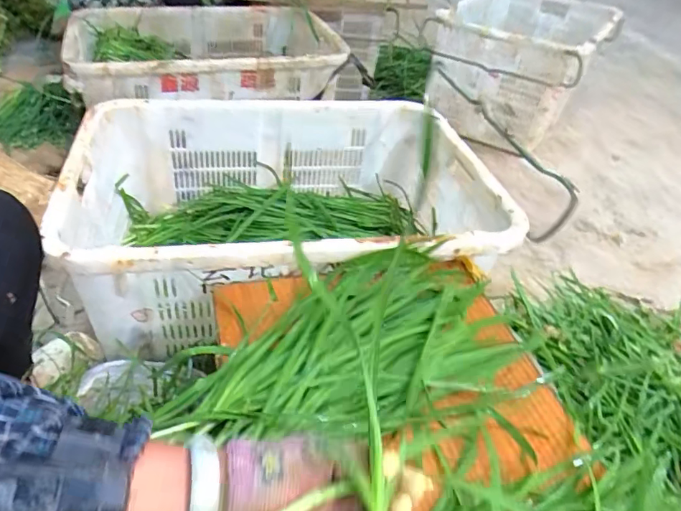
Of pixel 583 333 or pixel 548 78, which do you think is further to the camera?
pixel 548 78

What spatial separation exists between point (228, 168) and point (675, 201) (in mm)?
1395

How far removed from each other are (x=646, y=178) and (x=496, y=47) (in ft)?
2.34

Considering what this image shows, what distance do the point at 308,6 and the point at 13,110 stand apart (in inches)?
36.06

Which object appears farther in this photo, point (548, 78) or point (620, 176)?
point (620, 176)

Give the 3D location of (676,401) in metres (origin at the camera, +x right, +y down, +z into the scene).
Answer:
(0.404, 0.177, 0.621)

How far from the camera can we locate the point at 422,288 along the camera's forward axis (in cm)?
61.8

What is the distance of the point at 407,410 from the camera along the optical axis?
1.641 ft

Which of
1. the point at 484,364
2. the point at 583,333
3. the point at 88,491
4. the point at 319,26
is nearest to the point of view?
the point at 88,491

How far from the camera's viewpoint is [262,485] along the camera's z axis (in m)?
0.29

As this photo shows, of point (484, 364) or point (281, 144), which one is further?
point (281, 144)

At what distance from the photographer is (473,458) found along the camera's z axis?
47.0 cm

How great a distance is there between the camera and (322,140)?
37.35 inches

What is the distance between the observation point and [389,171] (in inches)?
43.01

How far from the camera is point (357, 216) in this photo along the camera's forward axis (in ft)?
3.30

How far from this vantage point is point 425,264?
657 millimetres

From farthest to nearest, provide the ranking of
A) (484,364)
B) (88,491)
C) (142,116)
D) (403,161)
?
1. (403,161)
2. (142,116)
3. (484,364)
4. (88,491)

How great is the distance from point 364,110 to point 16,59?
1.59 m

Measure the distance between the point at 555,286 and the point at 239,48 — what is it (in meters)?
1.03

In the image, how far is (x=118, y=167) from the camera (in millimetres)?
902

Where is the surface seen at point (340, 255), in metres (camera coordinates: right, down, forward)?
(-0.001, 0.000, 0.629)

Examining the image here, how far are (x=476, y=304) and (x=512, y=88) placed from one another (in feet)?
3.30

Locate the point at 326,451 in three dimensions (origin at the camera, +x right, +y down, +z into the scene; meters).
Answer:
(-0.010, 0.131, 0.325)
